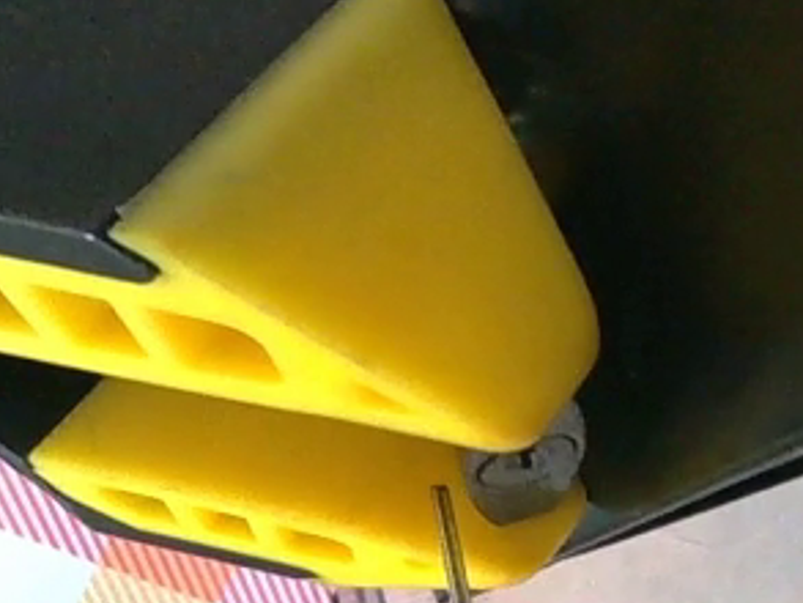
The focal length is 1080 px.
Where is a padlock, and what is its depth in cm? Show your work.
Pixel: (527, 475)
Edge pixels: (471, 500), (584, 444)
Apparent span = sqrt((584 - 471)^2 + (500 - 444)^2) = 126 px
True span: about 1.4 cm
Distance from the camera = focal length * true span / apparent span = 1080 * 1.4 / 126 = 12.0 cm
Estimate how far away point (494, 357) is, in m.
0.095
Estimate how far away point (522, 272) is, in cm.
9.6
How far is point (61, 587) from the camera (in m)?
0.740
